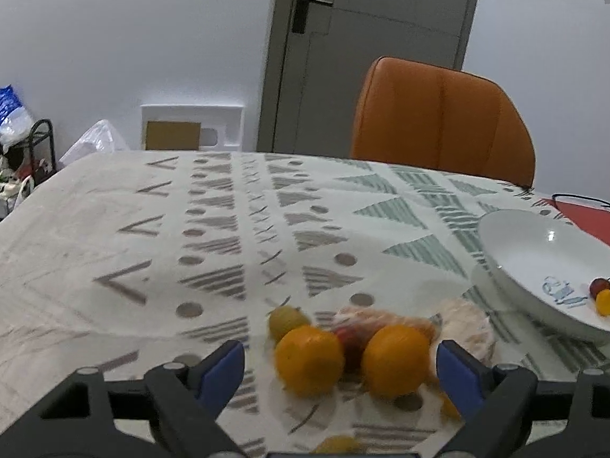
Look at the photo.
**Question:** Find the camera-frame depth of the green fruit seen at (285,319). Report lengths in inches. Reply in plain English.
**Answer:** The estimated depth of the green fruit seen at (285,319) from the camera is 9.4 in.

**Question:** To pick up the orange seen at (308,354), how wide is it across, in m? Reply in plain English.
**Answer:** The width of the orange seen at (308,354) is 0.037 m.

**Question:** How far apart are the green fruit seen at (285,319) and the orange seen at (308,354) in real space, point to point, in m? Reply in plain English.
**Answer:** The direct distance between the green fruit seen at (285,319) and the orange seen at (308,354) works out to 0.041 m.

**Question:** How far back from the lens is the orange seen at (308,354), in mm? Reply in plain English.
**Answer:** Along the camera's viewing axis, the orange seen at (308,354) is 204 mm out.

